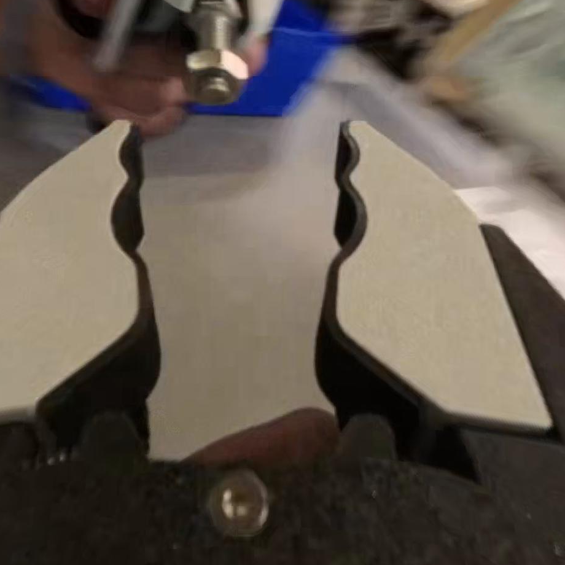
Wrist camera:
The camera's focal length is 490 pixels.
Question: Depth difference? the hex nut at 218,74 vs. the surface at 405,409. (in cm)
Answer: About 5.7 cm

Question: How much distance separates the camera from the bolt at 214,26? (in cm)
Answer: About 13.5 cm

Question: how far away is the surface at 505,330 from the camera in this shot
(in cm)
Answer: About 7.8 cm

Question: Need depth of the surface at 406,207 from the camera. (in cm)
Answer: About 9.6 cm

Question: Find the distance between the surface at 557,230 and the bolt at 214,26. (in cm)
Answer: About 57.3 cm

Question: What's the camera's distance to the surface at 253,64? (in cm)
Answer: About 18.5 cm

